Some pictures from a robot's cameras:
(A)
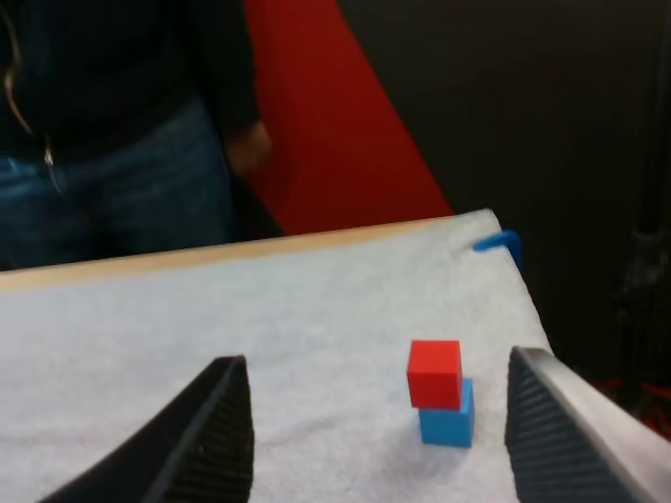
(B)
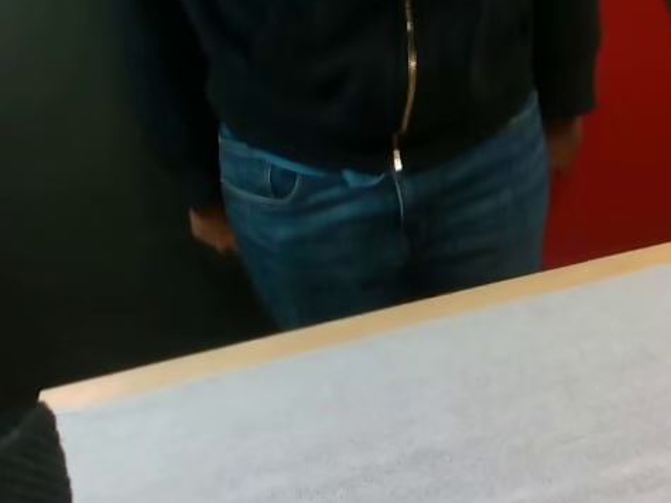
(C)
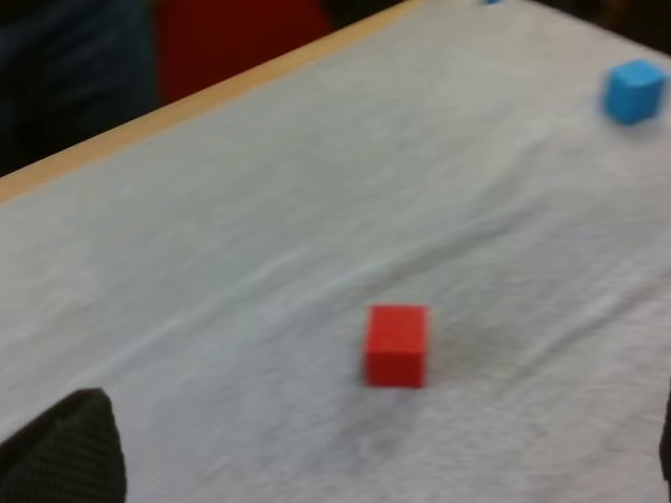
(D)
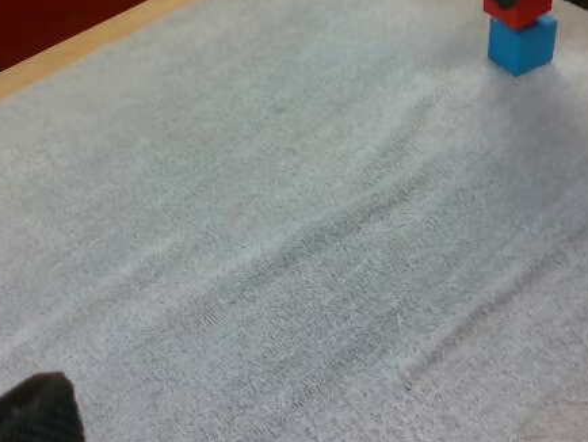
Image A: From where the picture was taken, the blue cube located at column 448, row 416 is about 50.5 centimetres away.
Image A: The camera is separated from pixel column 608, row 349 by 134.9 centimetres.
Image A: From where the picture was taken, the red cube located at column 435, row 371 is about 48.8 centimetres away.
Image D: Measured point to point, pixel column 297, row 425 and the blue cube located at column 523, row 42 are 37.6 centimetres apart.
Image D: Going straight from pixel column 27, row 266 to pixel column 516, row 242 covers 33.4 centimetres.
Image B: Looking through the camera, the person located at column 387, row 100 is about 80.9 centimetres away.
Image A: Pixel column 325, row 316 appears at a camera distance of 68.2 centimetres.
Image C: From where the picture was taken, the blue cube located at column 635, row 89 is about 64.7 centimetres away.
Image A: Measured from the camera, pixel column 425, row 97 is 102.2 centimetres away.
